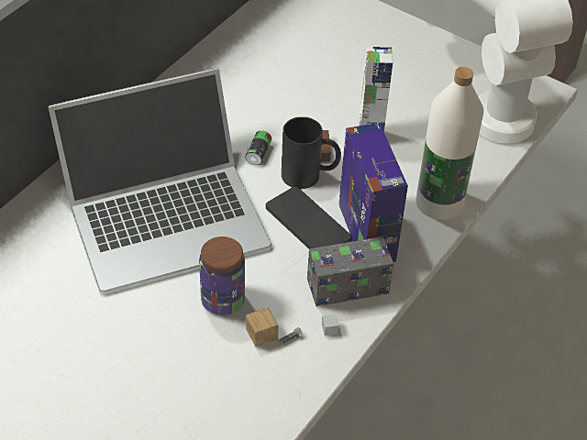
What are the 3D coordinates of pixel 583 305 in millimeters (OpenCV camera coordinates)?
(750, 222, 2992)

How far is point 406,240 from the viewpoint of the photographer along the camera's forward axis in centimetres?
204.7

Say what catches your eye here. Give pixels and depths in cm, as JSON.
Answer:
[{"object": "mug", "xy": [304, 152], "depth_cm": 205.0}, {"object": "phone", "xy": [306, 219], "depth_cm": 206.0}]

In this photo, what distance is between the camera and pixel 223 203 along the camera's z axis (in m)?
2.073

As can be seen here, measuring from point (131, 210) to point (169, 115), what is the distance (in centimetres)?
18.1

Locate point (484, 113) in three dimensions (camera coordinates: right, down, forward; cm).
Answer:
(36.7, -20.5, 222.1)

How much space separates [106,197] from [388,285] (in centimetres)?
53.1

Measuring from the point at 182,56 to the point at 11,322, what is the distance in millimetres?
716

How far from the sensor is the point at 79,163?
203.4 cm

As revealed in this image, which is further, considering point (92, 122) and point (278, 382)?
point (92, 122)

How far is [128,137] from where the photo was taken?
6.720 ft

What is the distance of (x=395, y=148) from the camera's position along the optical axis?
2.198 metres

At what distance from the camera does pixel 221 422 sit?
5.869ft

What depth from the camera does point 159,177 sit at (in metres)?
2.093

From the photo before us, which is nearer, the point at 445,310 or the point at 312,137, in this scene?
the point at 312,137

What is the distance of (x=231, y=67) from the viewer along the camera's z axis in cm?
233.6

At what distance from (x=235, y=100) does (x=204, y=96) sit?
0.208 m

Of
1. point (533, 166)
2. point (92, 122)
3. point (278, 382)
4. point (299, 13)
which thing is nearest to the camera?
point (278, 382)
